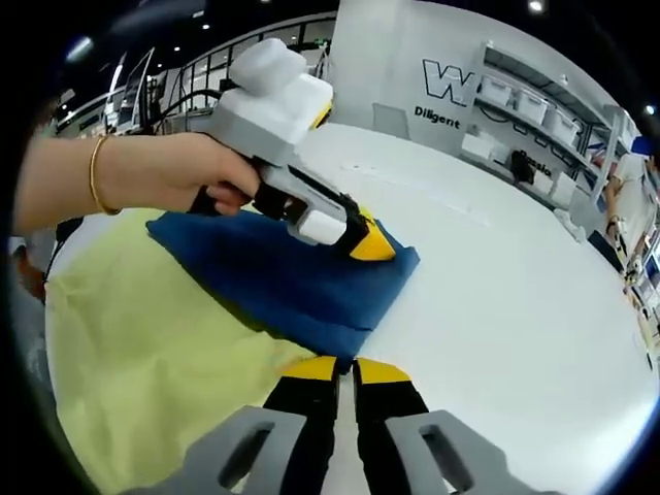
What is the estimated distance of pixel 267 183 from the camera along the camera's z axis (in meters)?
0.115

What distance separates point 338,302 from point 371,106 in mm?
2634

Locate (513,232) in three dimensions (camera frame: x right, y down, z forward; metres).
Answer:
(0.317, -0.047, 0.311)

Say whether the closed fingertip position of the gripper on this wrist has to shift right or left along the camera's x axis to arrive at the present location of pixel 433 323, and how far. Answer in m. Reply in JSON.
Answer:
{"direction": "right", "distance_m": 0.060}

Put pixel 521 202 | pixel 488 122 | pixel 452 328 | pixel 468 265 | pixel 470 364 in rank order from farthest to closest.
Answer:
pixel 488 122
pixel 521 202
pixel 468 265
pixel 452 328
pixel 470 364

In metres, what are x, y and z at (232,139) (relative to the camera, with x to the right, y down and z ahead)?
(-0.063, -0.067, 0.099)

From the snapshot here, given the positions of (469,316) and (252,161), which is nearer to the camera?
(252,161)

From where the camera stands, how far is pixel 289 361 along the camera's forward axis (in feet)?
0.378

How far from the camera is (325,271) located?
17.1 centimetres

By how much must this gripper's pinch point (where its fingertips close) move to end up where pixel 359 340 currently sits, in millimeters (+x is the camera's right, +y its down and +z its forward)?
(-1, -3, 3)

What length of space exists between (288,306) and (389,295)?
74mm

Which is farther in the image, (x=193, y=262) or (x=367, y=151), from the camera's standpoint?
(x=367, y=151)

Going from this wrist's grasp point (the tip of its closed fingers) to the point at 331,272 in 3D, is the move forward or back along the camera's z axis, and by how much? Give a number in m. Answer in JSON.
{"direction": "forward", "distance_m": 0.043}

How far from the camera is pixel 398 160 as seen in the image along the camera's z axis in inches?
19.68

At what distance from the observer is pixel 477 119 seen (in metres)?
1.643

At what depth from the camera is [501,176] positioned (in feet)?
5.055

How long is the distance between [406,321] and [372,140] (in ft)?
2.229

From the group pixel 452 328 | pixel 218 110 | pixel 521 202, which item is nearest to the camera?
pixel 218 110

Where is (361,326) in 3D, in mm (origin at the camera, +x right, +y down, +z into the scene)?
(12, 45, 137)

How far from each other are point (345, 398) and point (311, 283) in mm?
86

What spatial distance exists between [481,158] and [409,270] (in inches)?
73.94

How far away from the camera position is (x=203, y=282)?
151mm

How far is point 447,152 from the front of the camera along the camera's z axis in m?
2.034

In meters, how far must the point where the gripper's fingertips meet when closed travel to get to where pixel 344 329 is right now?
0.015

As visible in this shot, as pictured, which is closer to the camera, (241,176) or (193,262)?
(241,176)

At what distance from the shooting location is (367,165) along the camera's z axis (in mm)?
421

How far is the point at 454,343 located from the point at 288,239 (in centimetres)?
17.0
